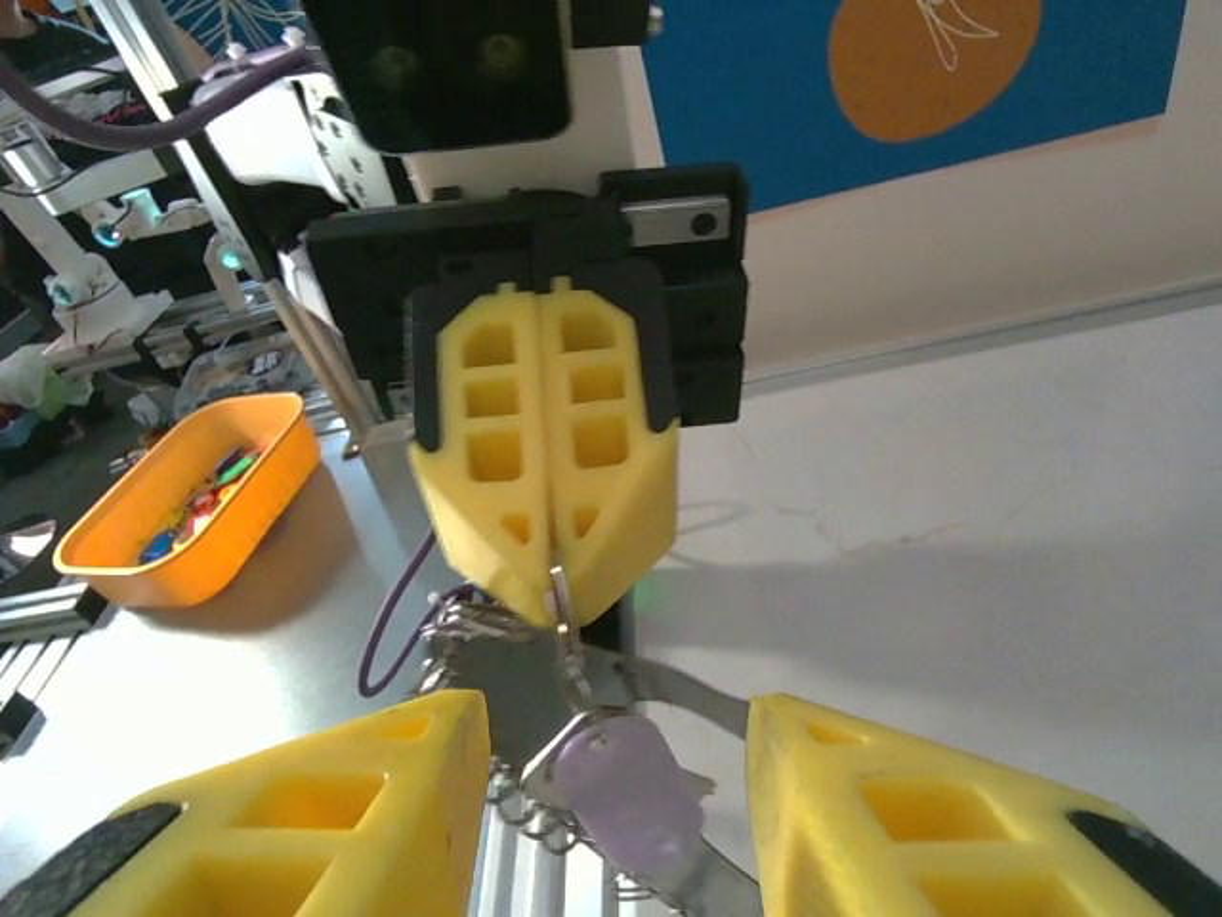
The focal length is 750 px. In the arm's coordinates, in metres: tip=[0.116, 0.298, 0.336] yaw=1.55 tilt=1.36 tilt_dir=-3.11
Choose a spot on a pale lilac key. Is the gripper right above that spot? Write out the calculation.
Pale lilac key: at (617, 774)
Going straight down, the gripper lands: below the picture
Error right in the picture ≈ -0.011 m
Error up in the picture ≈ 0.018 m
Picture right, in the arm's axes = (cos(yaw), sin(yaw)) = (cos(1.55), sin(1.55)) = (0.021, 1.000)
Picture up, in the arm's axes = (-sin(yaw), cos(yaw)) = (-1.000, 0.021)
Move = error right · picture right + error up · picture up = -0.011 · (0.021, 1.000) + 0.018 · (-1.000, 0.021) = (-0.018, -0.011) m
New position = tip + move = (0.116, 0.298) + (-0.018, -0.011) = (0.098, 0.287) m
Distance to move = √((-0.018)² + (-0.011)²) = 0.021 m
Lined up (within 0.02 m)? 0.021 ≥ 0.02, so no
